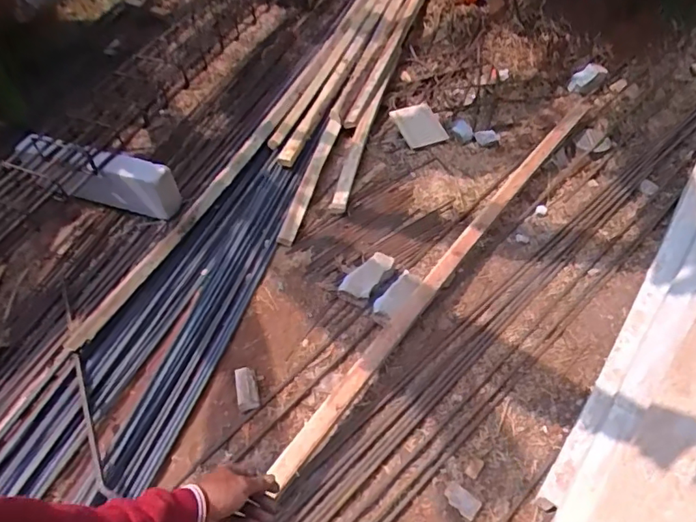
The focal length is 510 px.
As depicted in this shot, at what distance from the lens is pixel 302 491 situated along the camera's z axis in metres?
1.359

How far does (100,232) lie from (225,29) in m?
0.982

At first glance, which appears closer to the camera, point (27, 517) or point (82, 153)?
point (27, 517)

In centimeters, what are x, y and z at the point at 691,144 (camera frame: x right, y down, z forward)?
(143.1, -48.3, 212.9)

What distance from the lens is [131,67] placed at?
1943 mm

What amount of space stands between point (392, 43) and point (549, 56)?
0.726 meters

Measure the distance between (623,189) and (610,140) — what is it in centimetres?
25.2

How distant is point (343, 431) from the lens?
147.0 centimetres

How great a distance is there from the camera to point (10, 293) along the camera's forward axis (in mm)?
1626

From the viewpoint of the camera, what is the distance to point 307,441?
1329 mm

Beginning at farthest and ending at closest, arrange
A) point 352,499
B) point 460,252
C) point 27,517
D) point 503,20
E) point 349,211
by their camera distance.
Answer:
1. point 503,20
2. point 349,211
3. point 460,252
4. point 352,499
5. point 27,517

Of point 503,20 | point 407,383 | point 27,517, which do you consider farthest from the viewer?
point 503,20

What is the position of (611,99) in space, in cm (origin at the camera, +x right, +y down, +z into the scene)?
(118.6, -72.5, 230.1)

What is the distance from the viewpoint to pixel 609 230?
191.2 centimetres

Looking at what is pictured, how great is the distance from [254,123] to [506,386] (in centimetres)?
133.6

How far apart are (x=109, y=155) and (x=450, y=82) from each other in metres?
1.483

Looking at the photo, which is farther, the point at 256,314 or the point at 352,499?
the point at 256,314

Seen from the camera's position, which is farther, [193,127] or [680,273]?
[193,127]

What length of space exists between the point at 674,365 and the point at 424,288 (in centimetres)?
71.1

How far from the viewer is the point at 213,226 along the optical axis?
5.942 ft

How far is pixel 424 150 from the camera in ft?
7.076

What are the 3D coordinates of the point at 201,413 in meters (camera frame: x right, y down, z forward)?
(-0.424, 0.442, 1.481)

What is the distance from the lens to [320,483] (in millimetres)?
1371
